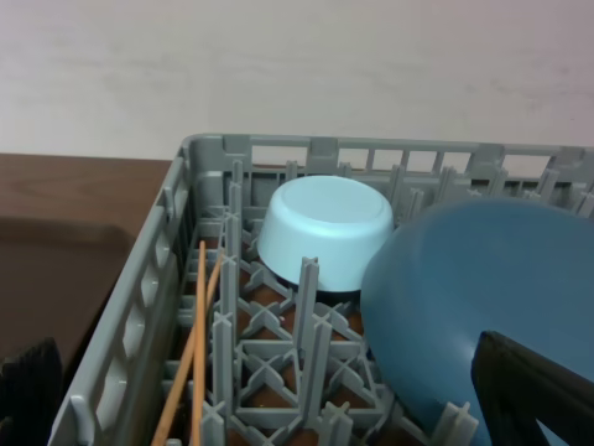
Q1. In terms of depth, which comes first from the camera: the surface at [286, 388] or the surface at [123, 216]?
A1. In this photo, of the surface at [286, 388] and the surface at [123, 216], the one closer to the camera is the surface at [286, 388].

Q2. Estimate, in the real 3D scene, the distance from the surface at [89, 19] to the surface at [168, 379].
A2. The distance from the surface at [89, 19] to the surface at [168, 379] is 18.9 in.

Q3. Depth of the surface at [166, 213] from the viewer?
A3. Along the camera's viewing axis, the surface at [166, 213] is 11.7 in out.

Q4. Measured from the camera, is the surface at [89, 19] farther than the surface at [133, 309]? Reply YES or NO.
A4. YES.

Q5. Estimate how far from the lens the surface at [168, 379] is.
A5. In this image, the depth of the surface at [168, 379] is roughly 10.5 in.

